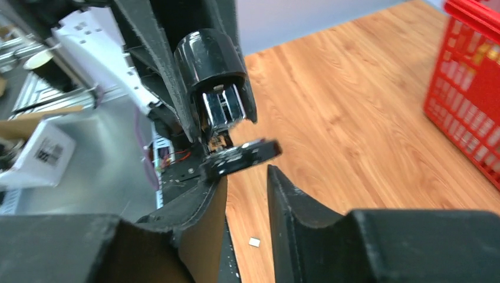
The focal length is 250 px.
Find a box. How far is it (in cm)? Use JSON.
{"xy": [37, 170], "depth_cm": 54.4}
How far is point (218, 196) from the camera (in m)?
0.11
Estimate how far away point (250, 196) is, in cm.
48.9
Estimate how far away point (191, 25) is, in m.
0.17
